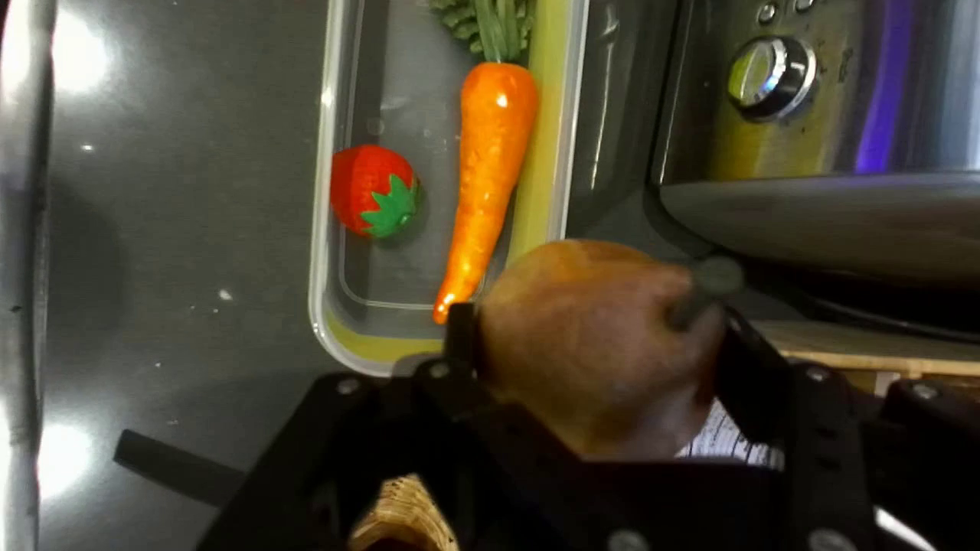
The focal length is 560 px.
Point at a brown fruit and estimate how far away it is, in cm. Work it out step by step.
Location: (592, 383)
Edges: (479, 330), (714, 370)
Span in pixels = √((714 − 479)² + (370 − 330)²) = 238 px
Physical span ≈ 5.7 cm
Depth = focal length × physical span / span in pixels = 560 × 5.7 / 238 = 13.4 cm
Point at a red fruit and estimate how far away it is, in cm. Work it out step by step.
Location: (359, 180)
Edges: (375, 145), (375, 239)
Span in pixels = 239 − 145 = 94 px
Physical span ≈ 4.4 cm
Depth = focal length × physical span / span in pixels = 560 × 4.4 / 94 = 26.2 cm
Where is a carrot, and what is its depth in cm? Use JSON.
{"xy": [491, 145], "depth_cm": 28.0}
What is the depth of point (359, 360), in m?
0.251
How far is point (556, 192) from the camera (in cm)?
26.9
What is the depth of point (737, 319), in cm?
15.0
